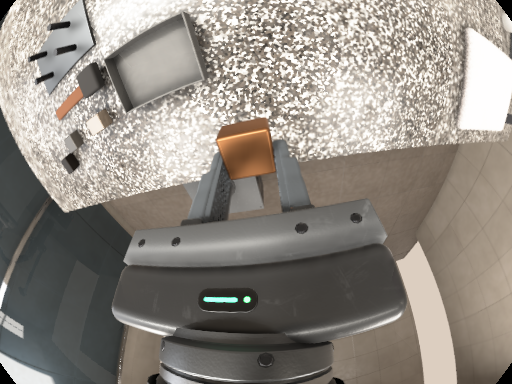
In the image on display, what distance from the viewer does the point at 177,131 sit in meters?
0.293

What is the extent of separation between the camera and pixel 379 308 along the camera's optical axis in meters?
0.036

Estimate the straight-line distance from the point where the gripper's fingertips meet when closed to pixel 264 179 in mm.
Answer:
1320

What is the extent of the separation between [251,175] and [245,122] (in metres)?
0.040

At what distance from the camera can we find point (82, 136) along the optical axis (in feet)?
0.906

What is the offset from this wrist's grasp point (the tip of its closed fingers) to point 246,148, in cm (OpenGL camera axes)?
(-0.3, -0.1, 2.8)

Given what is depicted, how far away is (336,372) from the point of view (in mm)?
1728

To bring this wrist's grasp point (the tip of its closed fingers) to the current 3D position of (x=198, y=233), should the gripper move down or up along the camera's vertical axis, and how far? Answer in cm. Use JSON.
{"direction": "down", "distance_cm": 4.7}

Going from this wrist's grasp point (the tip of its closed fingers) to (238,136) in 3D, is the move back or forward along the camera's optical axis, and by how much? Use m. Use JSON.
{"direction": "back", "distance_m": 0.033}

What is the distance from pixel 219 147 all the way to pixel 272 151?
0.121 ft

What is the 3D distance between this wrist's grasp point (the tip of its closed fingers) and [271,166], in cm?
2.6

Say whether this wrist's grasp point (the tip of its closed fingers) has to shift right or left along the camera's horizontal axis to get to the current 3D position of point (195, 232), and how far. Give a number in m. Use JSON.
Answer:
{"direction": "left", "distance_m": 0.021}

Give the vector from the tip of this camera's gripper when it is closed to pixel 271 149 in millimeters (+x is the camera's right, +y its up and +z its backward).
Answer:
(14, -1, 26)

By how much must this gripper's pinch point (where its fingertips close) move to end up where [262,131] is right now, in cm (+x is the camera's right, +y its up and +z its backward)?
(0.8, 0.9, 3.6)

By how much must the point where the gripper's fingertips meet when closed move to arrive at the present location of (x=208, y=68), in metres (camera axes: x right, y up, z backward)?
(-0.066, 0.151, -0.073)

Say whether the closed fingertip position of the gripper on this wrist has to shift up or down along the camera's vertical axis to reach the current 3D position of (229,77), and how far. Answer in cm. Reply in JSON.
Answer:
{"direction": "up", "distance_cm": 13.8}

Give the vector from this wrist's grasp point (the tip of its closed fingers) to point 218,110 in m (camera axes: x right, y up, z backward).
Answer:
(-0.056, 0.099, -0.120)

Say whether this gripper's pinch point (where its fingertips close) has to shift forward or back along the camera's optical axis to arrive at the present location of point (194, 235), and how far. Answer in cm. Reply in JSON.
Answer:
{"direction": "back", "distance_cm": 8.1}

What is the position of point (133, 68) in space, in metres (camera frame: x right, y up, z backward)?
(-0.197, 0.198, -0.205)

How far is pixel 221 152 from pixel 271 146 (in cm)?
3.5
